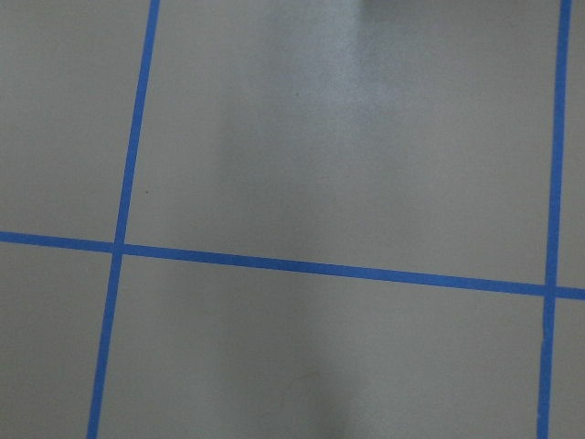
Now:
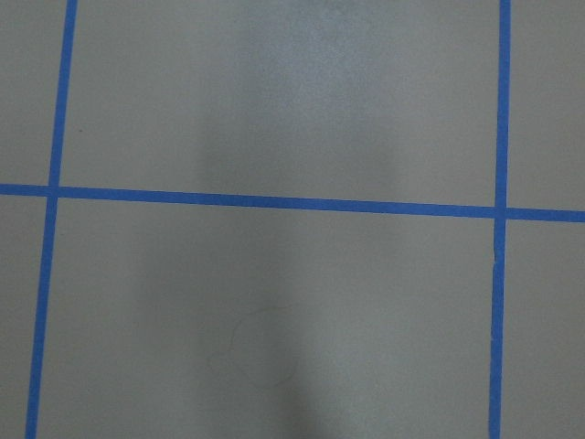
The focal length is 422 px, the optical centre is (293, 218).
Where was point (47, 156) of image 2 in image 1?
[115, 215]
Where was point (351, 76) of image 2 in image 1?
[406, 150]
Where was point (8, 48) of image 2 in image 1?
[83, 112]
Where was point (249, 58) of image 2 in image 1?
[309, 129]
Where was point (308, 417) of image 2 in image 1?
out of view
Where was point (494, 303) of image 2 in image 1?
[542, 380]
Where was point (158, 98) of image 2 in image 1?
[221, 164]
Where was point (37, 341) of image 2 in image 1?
[97, 391]
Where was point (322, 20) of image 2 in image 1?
[379, 96]
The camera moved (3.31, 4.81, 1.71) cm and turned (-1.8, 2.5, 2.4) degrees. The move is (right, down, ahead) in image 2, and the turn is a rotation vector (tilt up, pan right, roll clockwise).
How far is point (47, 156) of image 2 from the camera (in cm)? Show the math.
In image 1: (115, 215)
Lens distortion: small
With the camera's turn undone = (115, 215) rotated by (1.8, -2.5, -2.4) degrees = (93, 210)
Shift in y = 210 - 156 = 54 px
Pixels from centre = 210 - 218 = -8 px
Depth = (focal length × move down - pixels from centre × move ahead) / shift = (422 × 4.81 - (-8) × 1.71) / 54 = (2029.82 - (-13.68)) / 54 = 2043.5 / 54 = 37.8 cm
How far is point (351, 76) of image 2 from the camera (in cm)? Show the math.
In image 1: (406, 150)
Lens distortion: small
With the camera's turn undone = (406, 150) rotated by (1.8, -2.5, -2.4) degrees = (384, 133)
Shift in y = 133 - 76 = 57 px
Pixels from centre = 133 - 218 = -85 px
Depth = (focal length × move down - pixels from centre × move ahead) / shift = (422 × 4.81 - (-85) × 1.71) / 57 = (2029.82 - (-145.35)) / 57 = 2175.17 / 57 = 38.2 cm
